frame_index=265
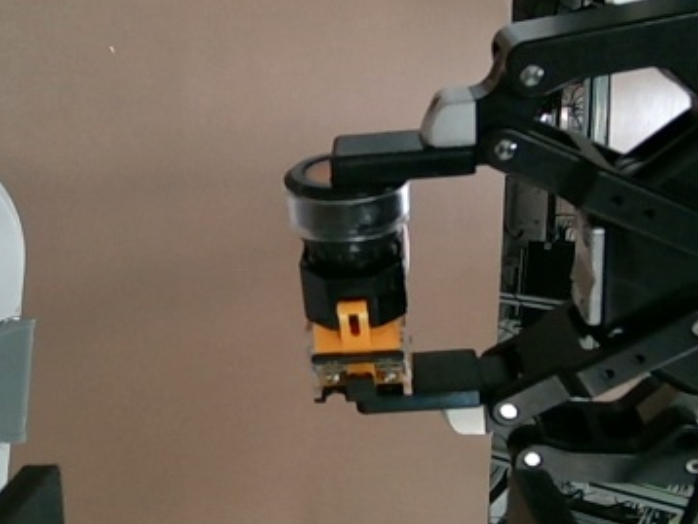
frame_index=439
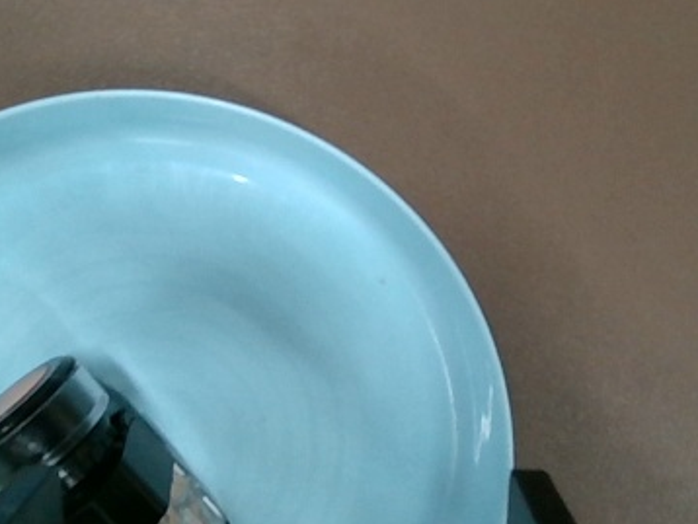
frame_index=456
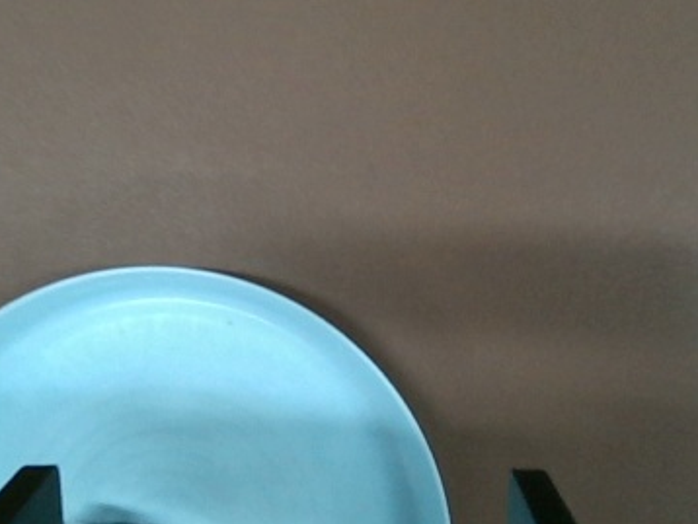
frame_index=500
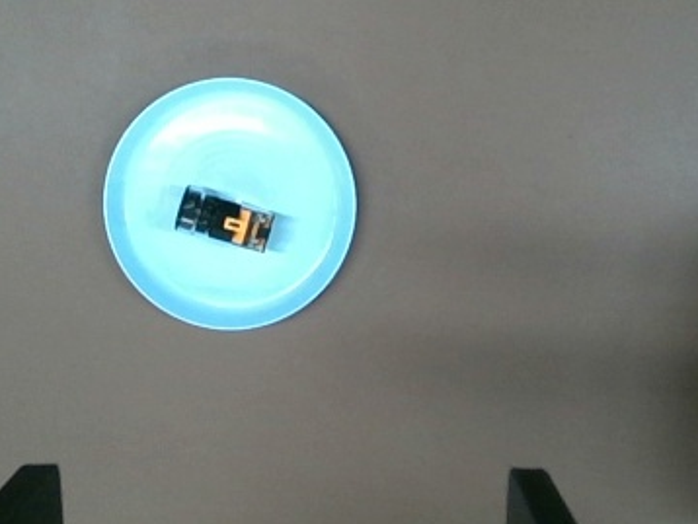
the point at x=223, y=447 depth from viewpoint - 59.4 cm.
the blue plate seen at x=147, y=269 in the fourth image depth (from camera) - 56.9 cm.
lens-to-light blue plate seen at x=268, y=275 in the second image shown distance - 19.8 cm.
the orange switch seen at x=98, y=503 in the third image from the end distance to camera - 16.9 cm.
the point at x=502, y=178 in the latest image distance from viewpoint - 57.1 cm.
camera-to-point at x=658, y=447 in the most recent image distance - 60.1 cm.
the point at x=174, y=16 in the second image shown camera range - 19.3 cm.
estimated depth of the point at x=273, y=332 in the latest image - 58.4 cm.
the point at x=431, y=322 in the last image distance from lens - 58.5 cm.
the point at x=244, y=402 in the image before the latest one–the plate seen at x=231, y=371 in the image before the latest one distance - 1.1 cm.
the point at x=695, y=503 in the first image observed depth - 23.7 cm.
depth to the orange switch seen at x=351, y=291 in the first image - 20.7 cm.
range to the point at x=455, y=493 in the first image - 125.7 cm.
